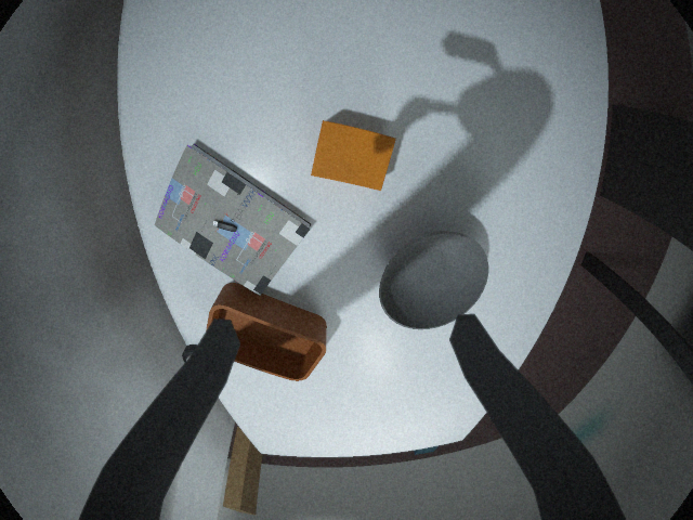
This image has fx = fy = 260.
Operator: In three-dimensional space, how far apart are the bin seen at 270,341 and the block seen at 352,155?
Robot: Around 37.0 cm.
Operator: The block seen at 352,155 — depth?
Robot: About 26.1 cm from the camera.
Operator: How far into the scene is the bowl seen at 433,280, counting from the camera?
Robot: I'd estimate 40.8 cm.
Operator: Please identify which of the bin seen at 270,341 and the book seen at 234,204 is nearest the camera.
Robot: Should be the book.
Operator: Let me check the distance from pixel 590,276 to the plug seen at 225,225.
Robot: About 264.3 cm, straight-line.
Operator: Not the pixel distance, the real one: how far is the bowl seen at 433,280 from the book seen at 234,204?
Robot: Roughly 32.5 cm in a straight line.
